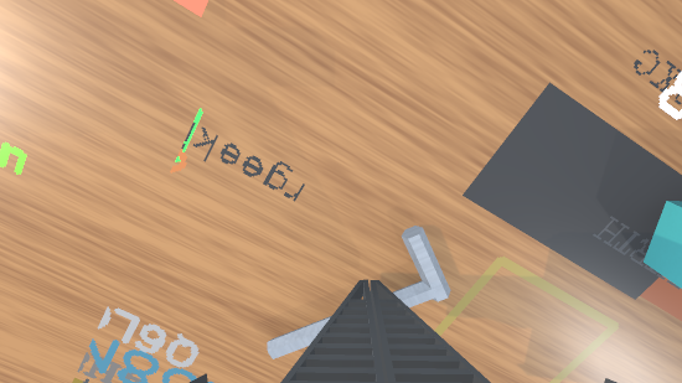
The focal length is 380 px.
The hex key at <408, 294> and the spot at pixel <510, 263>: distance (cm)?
Approximately 3.6 centimeters
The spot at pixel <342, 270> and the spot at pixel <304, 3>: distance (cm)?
Approximately 8.3 centimeters
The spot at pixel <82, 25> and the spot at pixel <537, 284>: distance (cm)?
Approximately 16.0 centimeters
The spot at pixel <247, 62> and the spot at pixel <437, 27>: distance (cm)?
Approximately 5.3 centimeters
